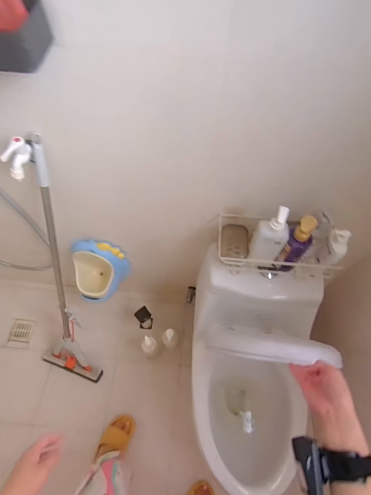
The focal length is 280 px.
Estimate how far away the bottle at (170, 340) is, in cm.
131.2
